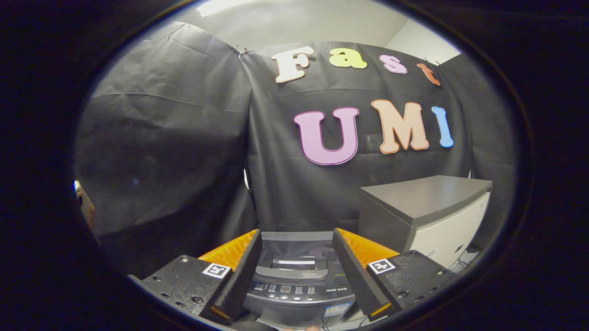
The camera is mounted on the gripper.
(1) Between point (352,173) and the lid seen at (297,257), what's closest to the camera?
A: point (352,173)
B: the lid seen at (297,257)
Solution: B
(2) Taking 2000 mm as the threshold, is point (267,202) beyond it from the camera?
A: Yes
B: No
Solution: B
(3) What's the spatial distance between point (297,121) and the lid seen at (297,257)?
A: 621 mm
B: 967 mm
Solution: A
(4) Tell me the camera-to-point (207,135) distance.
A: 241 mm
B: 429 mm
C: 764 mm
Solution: B
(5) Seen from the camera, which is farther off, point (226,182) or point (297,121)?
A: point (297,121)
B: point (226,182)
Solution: A
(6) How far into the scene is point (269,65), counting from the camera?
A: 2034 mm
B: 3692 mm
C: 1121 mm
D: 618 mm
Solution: D
